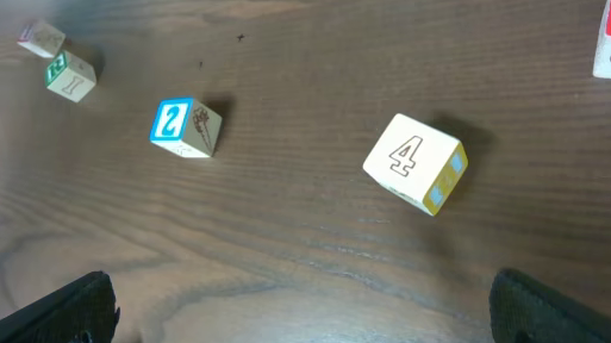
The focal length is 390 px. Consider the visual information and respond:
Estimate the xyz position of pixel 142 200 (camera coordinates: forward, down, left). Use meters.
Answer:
(0.275, 0.021, 0.117)

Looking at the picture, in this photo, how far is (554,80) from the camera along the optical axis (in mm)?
173

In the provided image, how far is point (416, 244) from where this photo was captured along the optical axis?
17.9 cm

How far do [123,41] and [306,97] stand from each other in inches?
8.99

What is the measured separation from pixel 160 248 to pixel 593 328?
0.236 m

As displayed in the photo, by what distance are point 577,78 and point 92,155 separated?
339 mm

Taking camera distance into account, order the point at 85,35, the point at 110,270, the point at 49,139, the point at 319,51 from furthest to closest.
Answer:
1. the point at 85,35
2. the point at 49,139
3. the point at 110,270
4. the point at 319,51

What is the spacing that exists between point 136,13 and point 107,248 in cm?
22.8

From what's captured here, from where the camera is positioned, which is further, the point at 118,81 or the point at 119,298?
the point at 118,81

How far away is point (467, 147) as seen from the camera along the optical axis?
18.2cm

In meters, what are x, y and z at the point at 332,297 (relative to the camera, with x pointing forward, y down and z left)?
(0.189, 0.061, -0.013)

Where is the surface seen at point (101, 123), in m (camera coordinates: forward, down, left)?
(0.332, -0.042, 0.179)

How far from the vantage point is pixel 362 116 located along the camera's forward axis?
0.213 m

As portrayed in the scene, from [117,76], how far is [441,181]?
0.306 metres

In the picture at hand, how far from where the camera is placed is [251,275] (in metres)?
0.214

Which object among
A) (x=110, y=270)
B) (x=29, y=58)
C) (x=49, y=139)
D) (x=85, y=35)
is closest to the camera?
(x=110, y=270)

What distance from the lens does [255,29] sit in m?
0.277

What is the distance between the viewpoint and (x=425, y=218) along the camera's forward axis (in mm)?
181

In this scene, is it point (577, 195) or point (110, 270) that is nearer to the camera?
point (577, 195)

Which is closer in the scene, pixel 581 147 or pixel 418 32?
pixel 581 147

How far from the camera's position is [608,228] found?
0.488ft

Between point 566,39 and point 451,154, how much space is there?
8.3 cm

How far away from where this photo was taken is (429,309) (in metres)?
0.168
